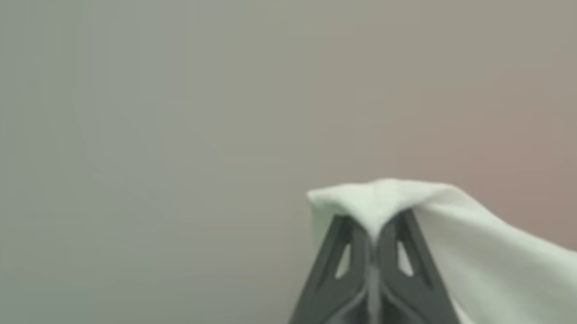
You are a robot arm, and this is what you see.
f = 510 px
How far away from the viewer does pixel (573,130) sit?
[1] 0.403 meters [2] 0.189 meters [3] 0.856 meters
[1]
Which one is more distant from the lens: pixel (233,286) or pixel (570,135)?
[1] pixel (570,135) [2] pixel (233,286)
[2]
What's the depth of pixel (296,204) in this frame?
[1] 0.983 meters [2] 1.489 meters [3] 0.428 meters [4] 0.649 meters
[3]
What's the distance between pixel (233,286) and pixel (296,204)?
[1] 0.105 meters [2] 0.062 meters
[1]
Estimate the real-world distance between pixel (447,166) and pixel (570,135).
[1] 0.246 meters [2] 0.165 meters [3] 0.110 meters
[3]
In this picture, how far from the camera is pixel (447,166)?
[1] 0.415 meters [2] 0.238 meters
[1]
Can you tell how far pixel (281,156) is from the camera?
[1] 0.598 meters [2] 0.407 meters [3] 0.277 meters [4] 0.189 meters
[2]
